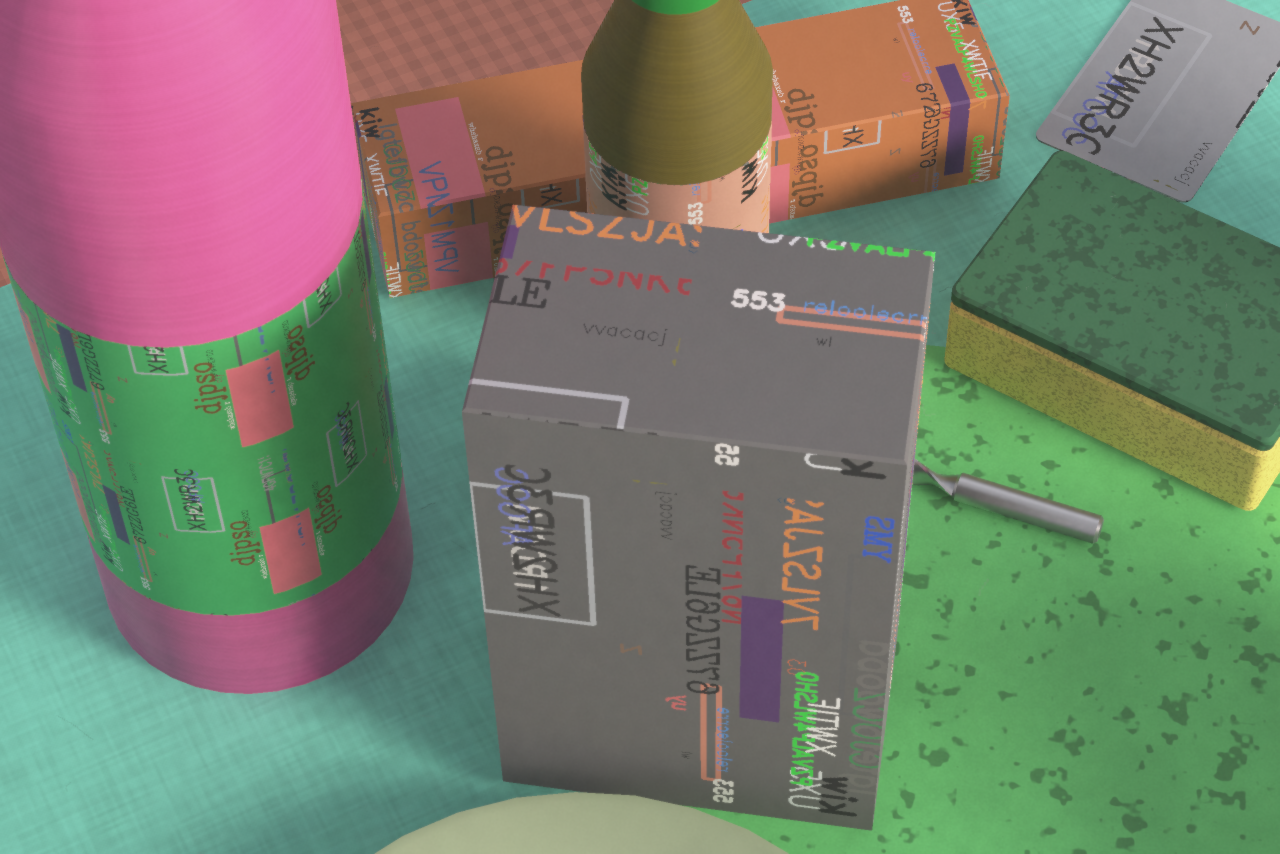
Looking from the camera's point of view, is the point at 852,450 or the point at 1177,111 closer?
the point at 852,450

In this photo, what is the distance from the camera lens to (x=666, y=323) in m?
0.66

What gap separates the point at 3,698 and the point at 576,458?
22.9 centimetres

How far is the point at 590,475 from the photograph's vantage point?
2.172ft

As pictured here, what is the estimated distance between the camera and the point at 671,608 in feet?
2.30

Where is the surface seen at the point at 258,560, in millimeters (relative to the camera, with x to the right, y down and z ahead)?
(-99, 35, 754)

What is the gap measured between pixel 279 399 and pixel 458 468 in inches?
5.80

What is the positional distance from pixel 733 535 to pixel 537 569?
53 millimetres

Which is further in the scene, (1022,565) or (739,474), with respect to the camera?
(1022,565)

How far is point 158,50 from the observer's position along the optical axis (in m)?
0.61

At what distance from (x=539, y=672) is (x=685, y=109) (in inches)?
5.97

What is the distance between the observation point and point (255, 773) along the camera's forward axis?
2.592 ft

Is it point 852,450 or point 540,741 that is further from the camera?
point 540,741

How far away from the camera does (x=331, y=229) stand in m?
0.68

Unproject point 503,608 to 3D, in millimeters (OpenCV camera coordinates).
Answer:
(-33, 44, 713)

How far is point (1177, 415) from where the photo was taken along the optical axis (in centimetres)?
81.8

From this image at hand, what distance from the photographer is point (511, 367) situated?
0.66 meters
